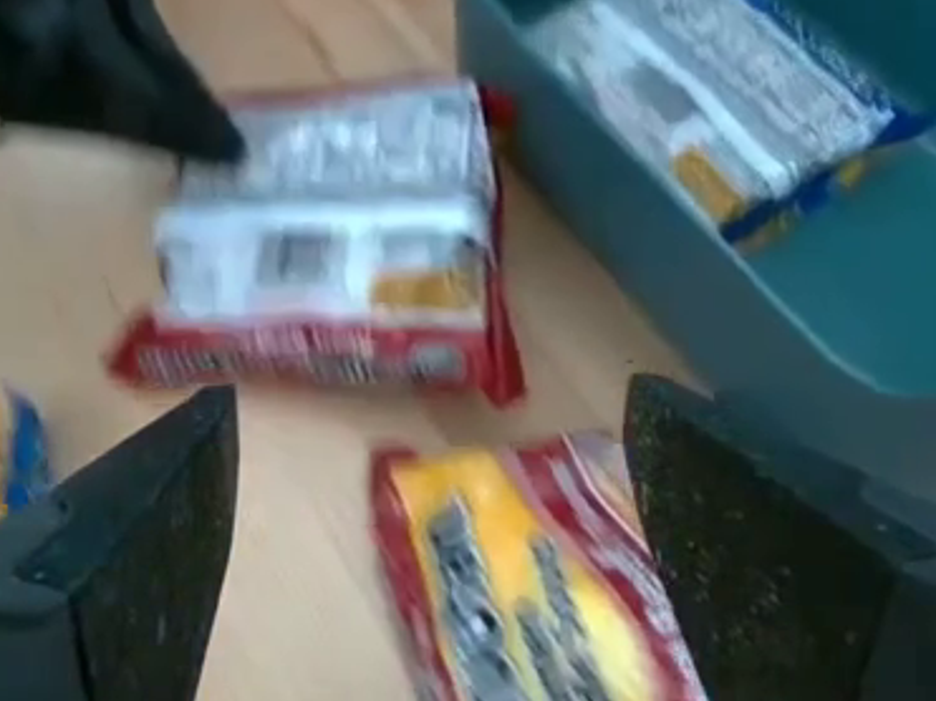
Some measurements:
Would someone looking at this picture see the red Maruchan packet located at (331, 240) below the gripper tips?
no
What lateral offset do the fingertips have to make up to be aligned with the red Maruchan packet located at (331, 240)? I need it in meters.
0.017 metres to the left
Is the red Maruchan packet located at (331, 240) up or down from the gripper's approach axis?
down
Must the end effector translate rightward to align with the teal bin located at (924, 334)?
yes
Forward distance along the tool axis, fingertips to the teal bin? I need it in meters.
0.162 metres
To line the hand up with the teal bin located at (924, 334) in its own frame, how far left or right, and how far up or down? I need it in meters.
0.187 metres to the right and 0.055 metres down
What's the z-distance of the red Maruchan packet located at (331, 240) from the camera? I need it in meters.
0.265 metres
